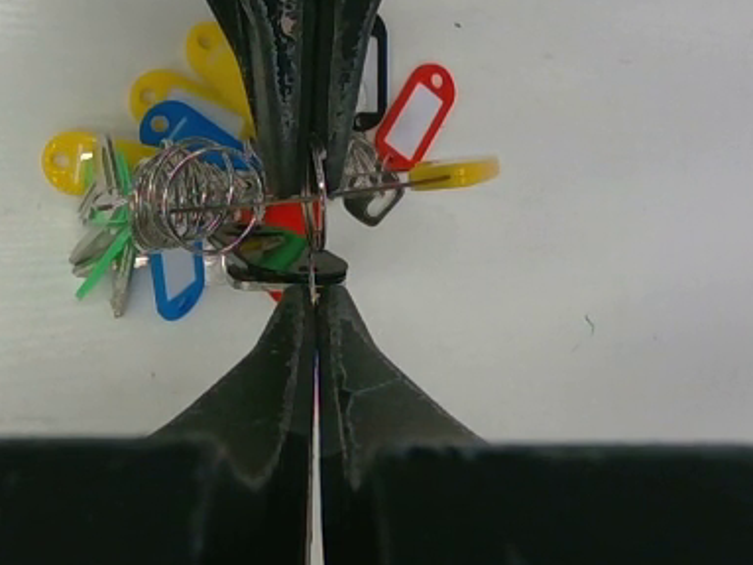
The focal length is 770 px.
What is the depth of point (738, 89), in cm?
37.9
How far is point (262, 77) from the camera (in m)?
0.131
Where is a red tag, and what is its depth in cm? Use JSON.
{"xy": [413, 121], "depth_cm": 31.2}
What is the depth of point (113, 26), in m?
0.266
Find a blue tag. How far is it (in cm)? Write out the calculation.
Position in the image: (177, 268)
Opposite edges: (153, 286), (204, 280)
Size in the image = √((204 − 153)² + (286 − 280)²) = 51 px
Actual size ≈ 1.8 cm
Depth = focal length × actual size / size in the image = 770 × 1.8 / 51 = 27.2 cm
